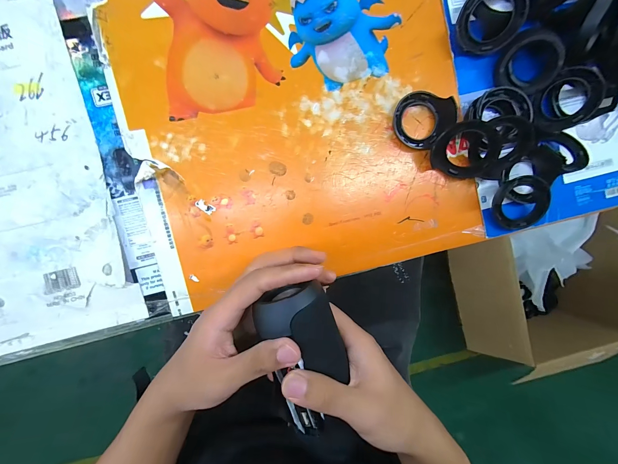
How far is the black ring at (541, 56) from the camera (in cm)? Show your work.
Edges: (496, 61), (564, 61)
Physical size ~ 7.5 cm
Size in pixels = 564 - 496 = 68 px
Focal length ~ 270 px
Depth = focal length * physical size / size in pixels = 270 * 7.5 / 68 = 29.8 cm
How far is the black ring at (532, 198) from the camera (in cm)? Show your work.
Edges: (491, 202), (550, 202)
Physical size ~ 6.9 cm
Size in pixels = 550 - 491 = 59 px
Depth = focal length * physical size / size in pixels = 270 * 6.9 / 59 = 31.6 cm
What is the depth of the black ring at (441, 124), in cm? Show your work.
Edges: (392, 120), (457, 120)
Physical size ~ 7.4 cm
Size in pixels = 457 - 392 = 65 px
Depth = focal length * physical size / size in pixels = 270 * 7.4 / 65 = 30.7 cm
